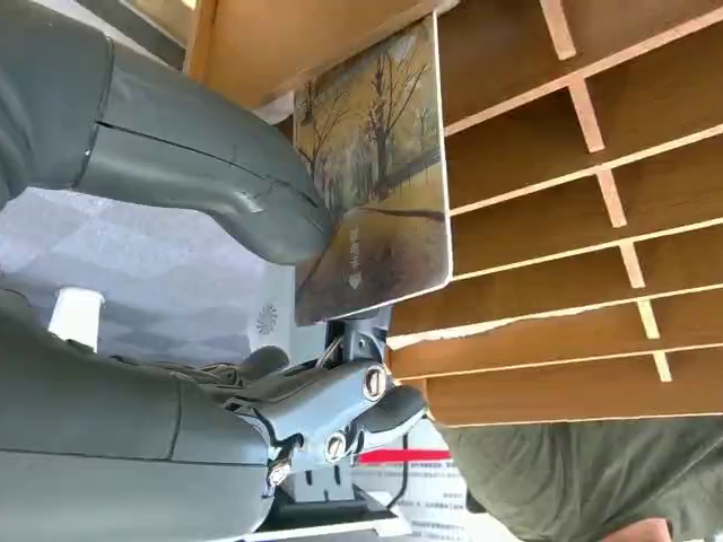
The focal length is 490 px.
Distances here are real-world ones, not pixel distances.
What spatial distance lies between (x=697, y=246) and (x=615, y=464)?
54.5 cm

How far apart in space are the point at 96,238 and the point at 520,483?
1898 mm

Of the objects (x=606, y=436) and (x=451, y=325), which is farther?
(x=606, y=436)

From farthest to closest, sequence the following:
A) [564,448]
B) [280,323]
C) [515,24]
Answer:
1. [280,323]
2. [564,448]
3. [515,24]

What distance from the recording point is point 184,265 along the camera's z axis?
2.230 meters

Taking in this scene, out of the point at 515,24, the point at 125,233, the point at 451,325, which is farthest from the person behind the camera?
the point at 125,233

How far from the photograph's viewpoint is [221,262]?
220.7cm

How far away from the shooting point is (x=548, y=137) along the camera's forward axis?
0.464ft

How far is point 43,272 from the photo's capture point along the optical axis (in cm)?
224.2

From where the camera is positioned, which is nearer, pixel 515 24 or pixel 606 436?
pixel 515 24

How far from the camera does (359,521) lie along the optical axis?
3.987 feet

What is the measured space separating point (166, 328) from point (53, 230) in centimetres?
142.5

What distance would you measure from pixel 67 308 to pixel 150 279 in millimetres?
528

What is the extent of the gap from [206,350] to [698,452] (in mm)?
3530

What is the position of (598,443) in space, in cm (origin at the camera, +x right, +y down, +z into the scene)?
(28.9, 21.2, 61.8)

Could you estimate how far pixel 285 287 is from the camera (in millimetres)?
1375

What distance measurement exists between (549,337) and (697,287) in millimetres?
60

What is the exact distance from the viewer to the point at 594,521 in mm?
614

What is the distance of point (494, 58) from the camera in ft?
0.411

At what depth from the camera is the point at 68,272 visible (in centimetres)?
224.9

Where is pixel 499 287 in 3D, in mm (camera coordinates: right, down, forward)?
(55, 7, 200)

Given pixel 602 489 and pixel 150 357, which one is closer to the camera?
pixel 602 489

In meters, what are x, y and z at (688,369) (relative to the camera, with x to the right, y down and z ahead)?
(0.132, 0.040, 0.207)
